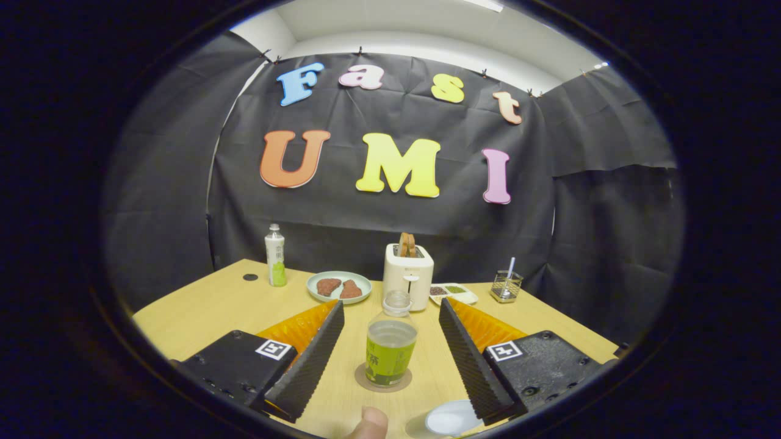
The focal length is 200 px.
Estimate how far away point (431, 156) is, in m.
0.79
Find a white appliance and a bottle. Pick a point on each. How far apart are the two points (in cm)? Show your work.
White appliance: at (407, 273), depth: about 44.8 cm
Bottle: at (392, 336), depth: about 17.3 cm
Gap across the image: about 3.2 cm
Depth gap = 44.8 - 17.3 = 27.5 cm
Distance = sqrt(gap across the image^2 + depth gap^2) = sqrt(3.2^2 + 27.5^2) = 27.7 cm
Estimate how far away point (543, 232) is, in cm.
84.0
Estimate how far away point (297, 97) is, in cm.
67.0
